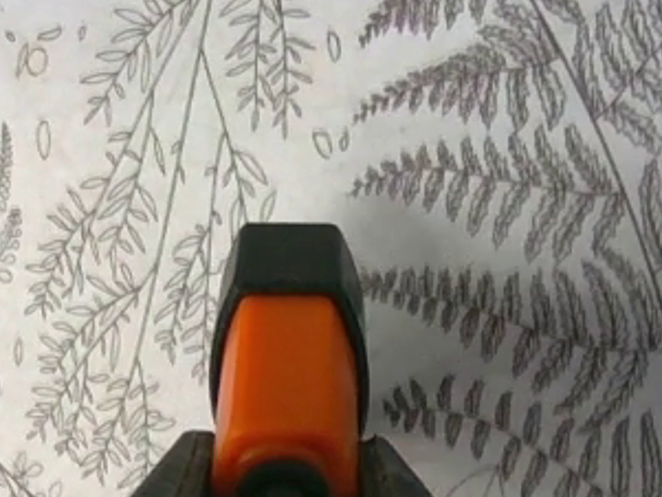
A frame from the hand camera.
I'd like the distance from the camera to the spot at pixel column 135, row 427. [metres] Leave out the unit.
0.193
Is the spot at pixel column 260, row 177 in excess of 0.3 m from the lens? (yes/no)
no
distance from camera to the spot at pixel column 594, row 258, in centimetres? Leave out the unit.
14.8
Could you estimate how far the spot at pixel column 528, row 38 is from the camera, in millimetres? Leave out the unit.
153
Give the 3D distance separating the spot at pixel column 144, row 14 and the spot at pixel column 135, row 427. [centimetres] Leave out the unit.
8.3
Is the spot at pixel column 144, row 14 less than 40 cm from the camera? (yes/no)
yes
